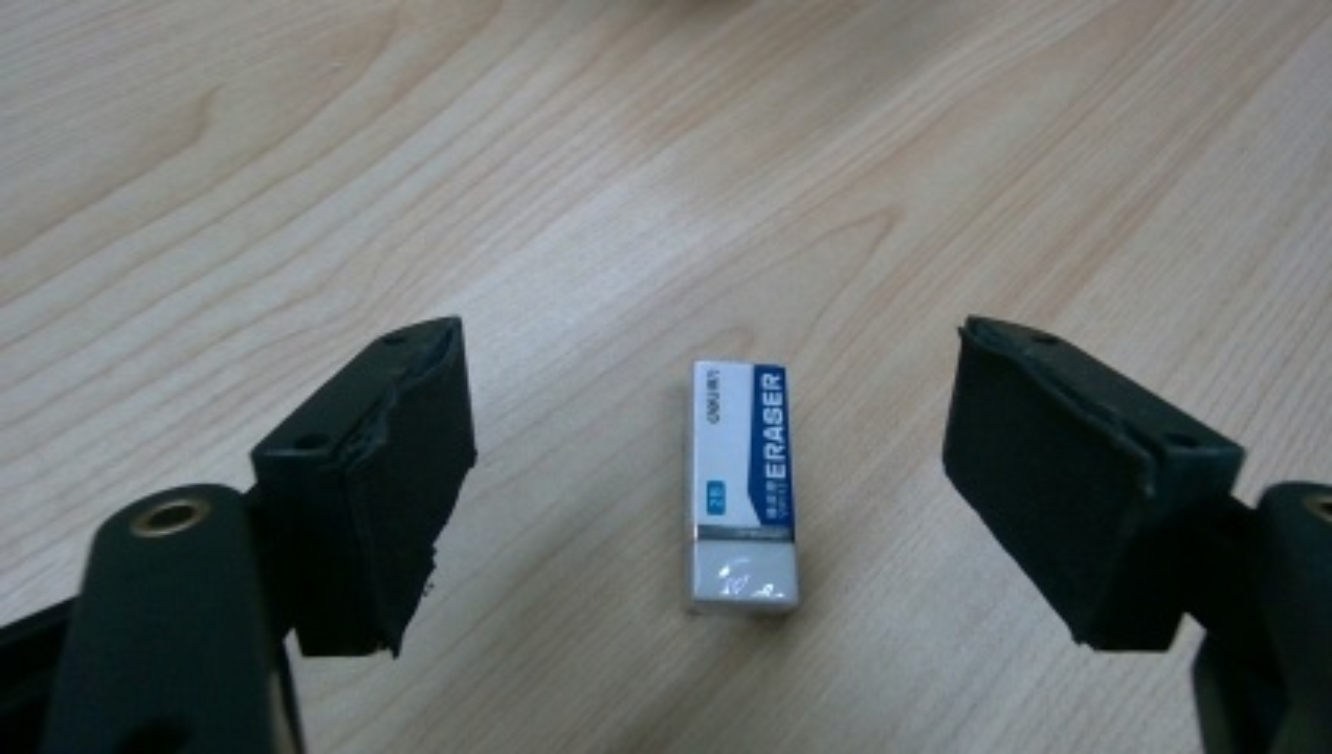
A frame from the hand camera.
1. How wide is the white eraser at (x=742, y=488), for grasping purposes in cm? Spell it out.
two centimetres
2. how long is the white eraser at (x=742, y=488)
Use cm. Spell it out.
four centimetres
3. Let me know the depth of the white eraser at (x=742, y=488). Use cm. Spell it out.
eleven centimetres
